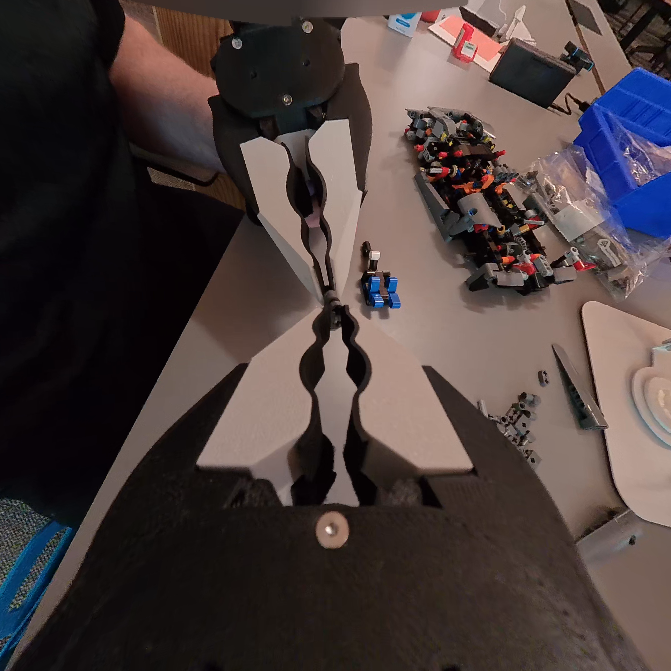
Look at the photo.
- The surface at (135, 147) — depth, in centimetres? Roughly is fine. Leave out the unit.
= 35
- Estimate how far the surface at (526, 407) lies from the surface at (183, 242) in the physical scene. (Unit: centimetres) Roughly is fine. Leave out the unit.
= 35
- Guess how far the surface at (27, 74) is from the lens. (Unit: centimetres) Roughly is fine. Leave out the unit.
= 14
